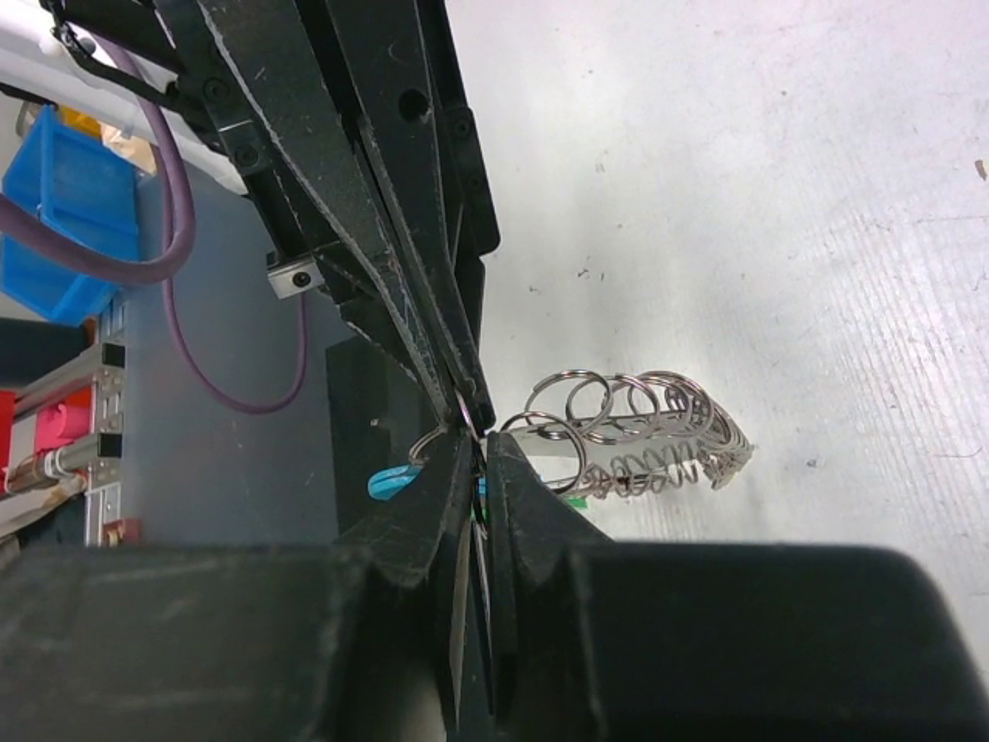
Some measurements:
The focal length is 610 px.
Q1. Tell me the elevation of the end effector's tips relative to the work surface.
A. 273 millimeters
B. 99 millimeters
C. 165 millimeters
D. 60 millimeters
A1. A.

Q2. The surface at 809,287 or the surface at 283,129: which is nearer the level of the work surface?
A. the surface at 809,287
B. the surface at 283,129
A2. A.

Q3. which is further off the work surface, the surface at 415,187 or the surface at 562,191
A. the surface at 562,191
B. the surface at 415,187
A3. B.

